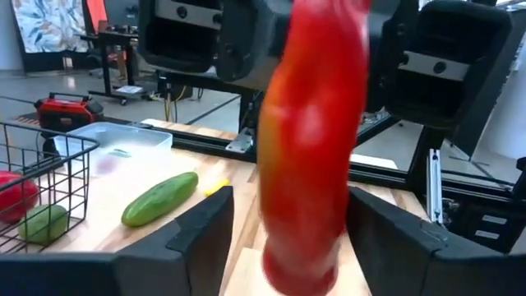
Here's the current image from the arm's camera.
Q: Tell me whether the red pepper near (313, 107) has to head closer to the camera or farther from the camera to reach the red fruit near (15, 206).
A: farther
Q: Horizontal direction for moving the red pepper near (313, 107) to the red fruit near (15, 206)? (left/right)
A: left
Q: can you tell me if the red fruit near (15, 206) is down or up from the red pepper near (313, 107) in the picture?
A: down
